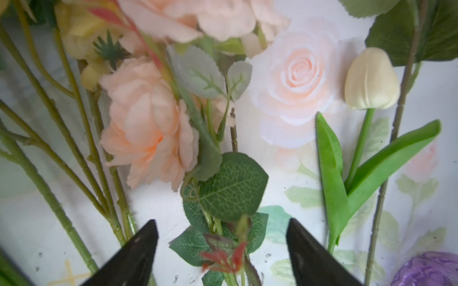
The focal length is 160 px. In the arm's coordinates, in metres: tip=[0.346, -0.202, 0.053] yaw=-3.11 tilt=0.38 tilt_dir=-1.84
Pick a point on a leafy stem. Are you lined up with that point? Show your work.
Leafy stem: pixel (223, 198)
Going straight down, the gripper lands at: (218, 195)
Error right in the picture ≈ -0.003 m
Error up in the picture ≈ 0.025 m
Picture right, in the arm's axes = (cos(yaw), sin(yaw)) = (cos(-3.11), sin(-3.11)) = (-1.000, -0.032)
Picture up, in the arm's axes = (-sin(yaw), cos(yaw)) = (0.032, -1.000)
Move = error right · picture right + error up · picture up = -0.003 · (-1.000, -0.032) + 0.025 · (0.032, -1.000) = (0.004, -0.025) m
Target = tip + move = (0.346, -0.202) + (0.004, -0.025) = (0.350, -0.227) m
Length of the move = √(0.004² + (-0.025)²) = 0.025 m
Lined up (within 0.02 m)? 0.025 ≥ 0.02, so no
